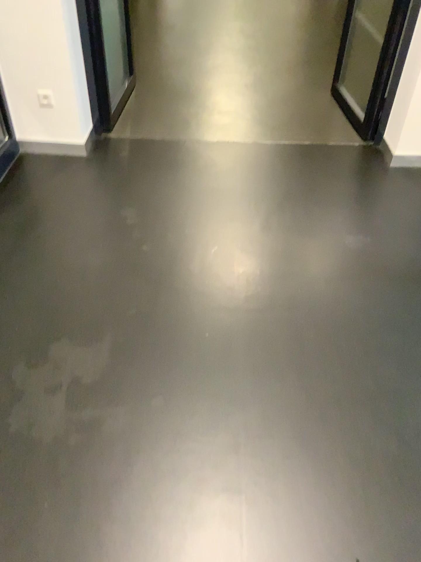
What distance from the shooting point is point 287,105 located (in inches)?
145

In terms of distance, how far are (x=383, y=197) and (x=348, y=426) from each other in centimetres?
155

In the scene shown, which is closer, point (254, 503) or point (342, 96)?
point (254, 503)

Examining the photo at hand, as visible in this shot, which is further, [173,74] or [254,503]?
[173,74]

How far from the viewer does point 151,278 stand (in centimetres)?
210

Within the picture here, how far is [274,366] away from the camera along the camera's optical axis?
1751 mm

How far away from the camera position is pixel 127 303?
1979 millimetres

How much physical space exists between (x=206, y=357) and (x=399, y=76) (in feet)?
7.07

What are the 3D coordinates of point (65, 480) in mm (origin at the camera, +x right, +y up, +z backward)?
(-437, -604, -1399)

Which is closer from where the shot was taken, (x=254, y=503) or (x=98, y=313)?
(x=254, y=503)

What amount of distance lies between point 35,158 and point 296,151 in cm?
167

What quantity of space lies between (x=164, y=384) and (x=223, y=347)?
0.93ft

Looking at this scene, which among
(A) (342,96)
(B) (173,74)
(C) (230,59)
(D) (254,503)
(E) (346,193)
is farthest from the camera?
(C) (230,59)

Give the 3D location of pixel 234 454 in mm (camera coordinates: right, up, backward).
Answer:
(74, -556, -1482)

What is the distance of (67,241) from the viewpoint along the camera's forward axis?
2.26m

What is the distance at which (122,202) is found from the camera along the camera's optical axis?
255 cm

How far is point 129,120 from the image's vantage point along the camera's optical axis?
3.43 meters

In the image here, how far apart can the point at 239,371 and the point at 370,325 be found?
0.61 metres

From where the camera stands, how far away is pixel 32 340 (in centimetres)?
181

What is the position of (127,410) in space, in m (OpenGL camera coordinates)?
(-0.29, -0.45, -1.59)

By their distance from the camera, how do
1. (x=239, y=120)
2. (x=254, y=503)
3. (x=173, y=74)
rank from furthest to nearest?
(x=173, y=74)
(x=239, y=120)
(x=254, y=503)

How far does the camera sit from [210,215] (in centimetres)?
248

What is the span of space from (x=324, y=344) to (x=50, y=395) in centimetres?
104
